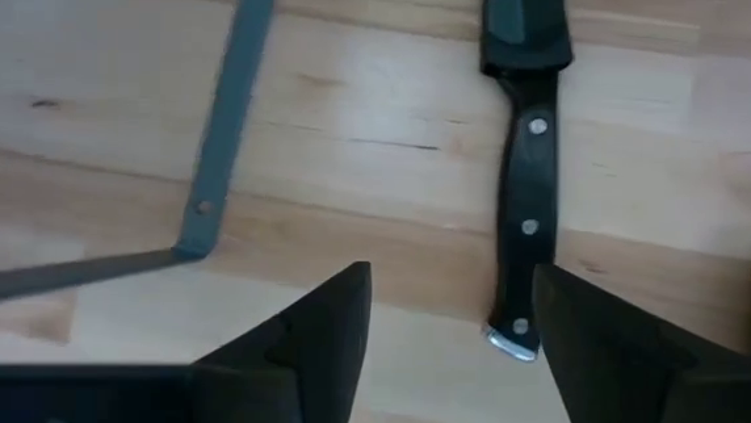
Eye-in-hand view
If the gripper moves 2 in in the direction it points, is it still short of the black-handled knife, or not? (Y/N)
Y
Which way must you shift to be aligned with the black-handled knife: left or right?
Right
